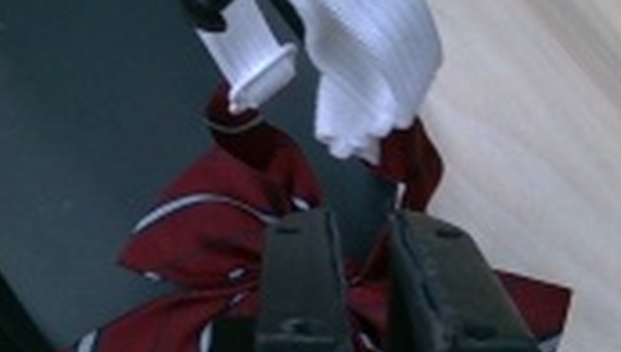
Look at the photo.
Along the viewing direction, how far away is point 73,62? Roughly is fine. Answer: 11 inches
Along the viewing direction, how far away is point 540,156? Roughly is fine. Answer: 11 inches
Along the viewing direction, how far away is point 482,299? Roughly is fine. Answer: 3 inches
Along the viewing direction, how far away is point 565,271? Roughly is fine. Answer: 10 inches
